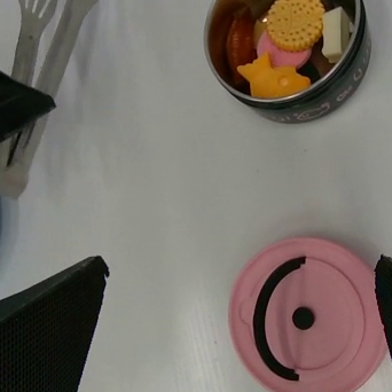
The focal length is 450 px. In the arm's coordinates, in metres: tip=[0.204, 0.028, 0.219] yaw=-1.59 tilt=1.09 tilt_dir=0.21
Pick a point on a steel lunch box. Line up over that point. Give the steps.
Steel lunch box: at (327, 104)
Going straight down, the gripper lands at: (346, 271)
Offset right in the picture ~ -0.007 m
Offset up in the picture ~ 0.124 m
Picture right, in the arm's axes = (cos(yaw), sin(yaw)) = (cos(-1.59), sin(-1.59)) = (-0.019, -1.000)
Picture up, in the arm's axes = (-sin(yaw), cos(yaw)) = (1.000, -0.019)
Move = offset right * picture right + offset up * picture up = -0.007 * (-0.019, -1.000) + 0.124 * (1.000, -0.019) = (0.124, 0.005) m
New position = tip + move = (0.204, 0.028) + (0.124, 0.005) = (0.328, 0.033) m
Length of the move = sqrt(0.124**2 + 0.005**2) = 0.124 m
Lined up to begin with (within 0.02 m)? 0.124 >= 0.02, so no
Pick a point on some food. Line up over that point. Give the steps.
Food: at (282, 34)
Going straight down, the gripper lands at: (346, 271)
Offset right in the picture ~ -0.037 m
Offset up in the picture ~ 0.178 m
Picture right, in the arm's axes = (cos(yaw), sin(yaw)) = (cos(-1.59), sin(-1.59)) = (-0.019, -1.000)
Picture up, in the arm's axes = (-sin(yaw), cos(yaw)) = (1.000, -0.019)
Move = offset right * picture right + offset up * picture up = -0.037 * (-0.019, -1.000) + 0.178 * (1.000, -0.019) = (0.179, 0.034) m
New position = tip + move = (0.204, 0.028) + (0.179, 0.034) = (0.383, 0.062) m
Length of the move = sqrt(0.179**2 + 0.034**2) = 0.182 m
Lined up to begin with (within 0.02 m)? 0.182 >= 0.02, so no
